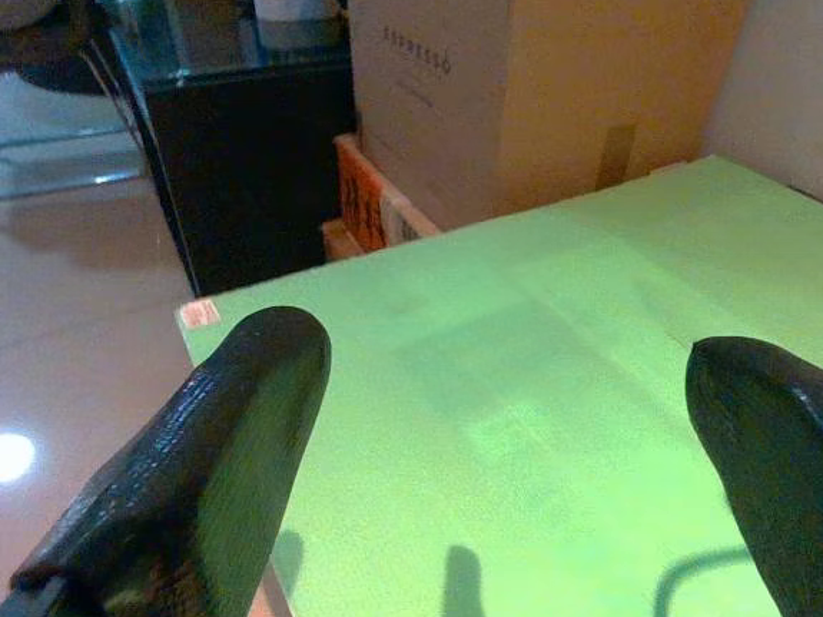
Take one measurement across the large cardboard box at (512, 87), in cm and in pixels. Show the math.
True span ≈ 44.4 cm
Edge pixels: (355, 87), (717, 87)
Span in pixels = 717 - 355 = 362 px
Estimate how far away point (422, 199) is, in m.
0.702
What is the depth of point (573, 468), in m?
0.313
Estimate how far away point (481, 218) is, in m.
0.598
